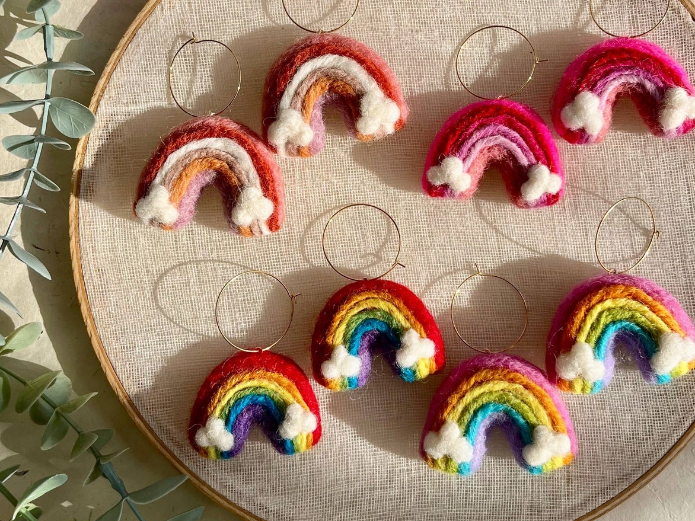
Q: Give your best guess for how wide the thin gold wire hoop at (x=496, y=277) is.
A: 0.9 inches.
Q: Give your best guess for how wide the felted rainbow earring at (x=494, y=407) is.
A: 1.6 inches.
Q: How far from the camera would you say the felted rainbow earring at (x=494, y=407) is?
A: 11.3 inches.
